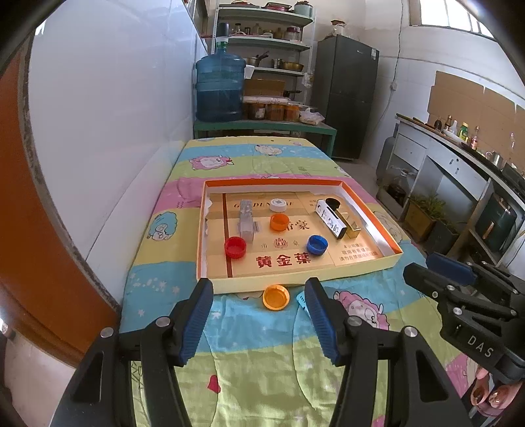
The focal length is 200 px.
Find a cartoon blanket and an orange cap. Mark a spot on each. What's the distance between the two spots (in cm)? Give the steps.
Cartoon blanket: at (259, 368), depth ≈ 16.6 cm
Orange cap: at (276, 297), depth ≈ 22.8 cm
Gap across the image ≈ 6.1 cm
Depth gap = 22.8 − 16.6 = 6.2 cm
Distance = √(gap across the image² + depth gap²) = √(6.1² + 6.2²) = 8.7 cm
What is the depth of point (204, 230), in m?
0.301
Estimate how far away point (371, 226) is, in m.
0.333
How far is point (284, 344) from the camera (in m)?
0.188
